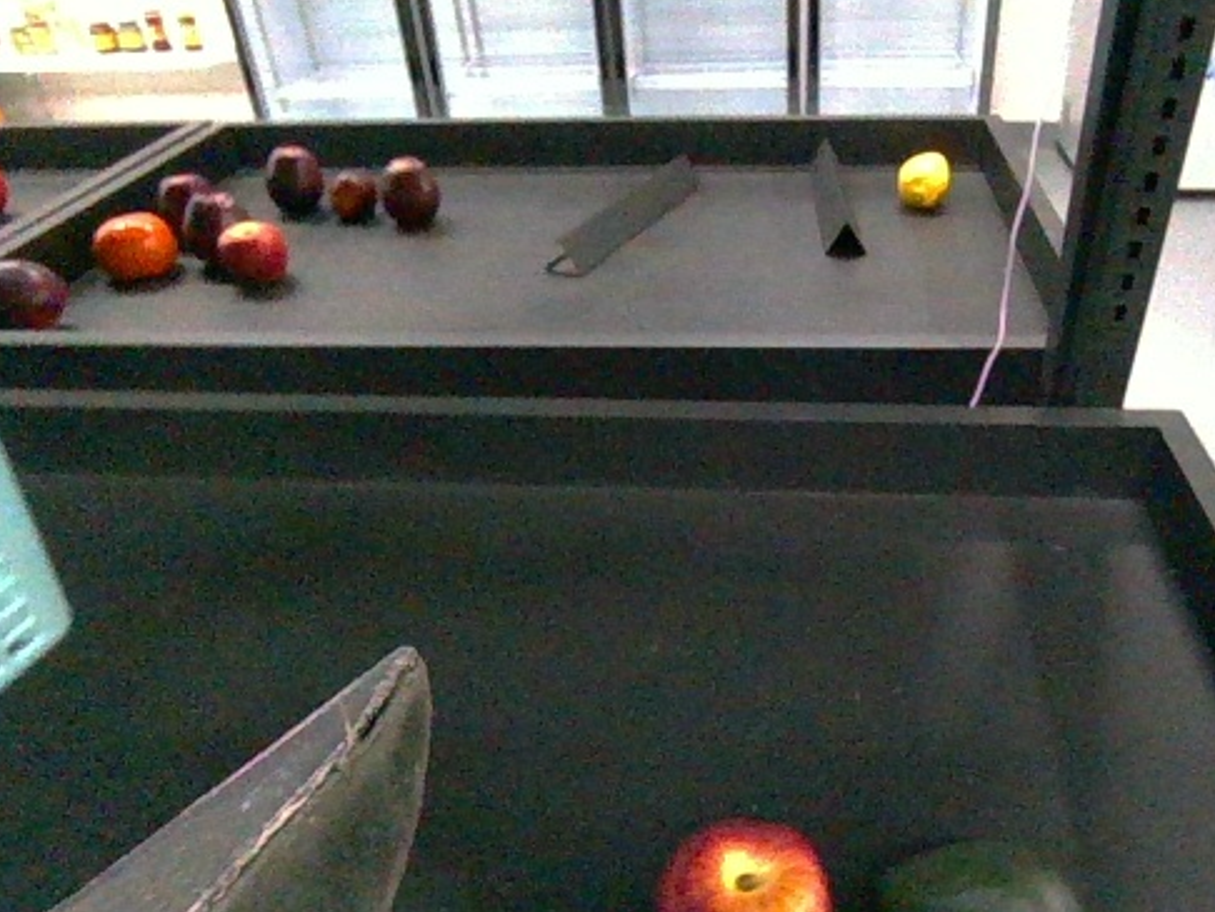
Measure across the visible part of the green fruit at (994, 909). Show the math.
True size ~ 9.1 cm
Edges: (883, 909), (1078, 909)
Size in the image = 1078 - 883 = 195 px
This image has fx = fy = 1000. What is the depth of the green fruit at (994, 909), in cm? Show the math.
Depth = focal length * true size / size in the image = 1000 * 9.1 / 195 = 46.7 cm
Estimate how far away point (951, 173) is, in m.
1.43
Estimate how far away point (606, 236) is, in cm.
123.1
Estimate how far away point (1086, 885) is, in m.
0.51
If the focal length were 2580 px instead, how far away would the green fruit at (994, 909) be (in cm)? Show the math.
Depth = focal length * true size / size in the image = 2580 * 9.1 / 195 = 120.4 cm
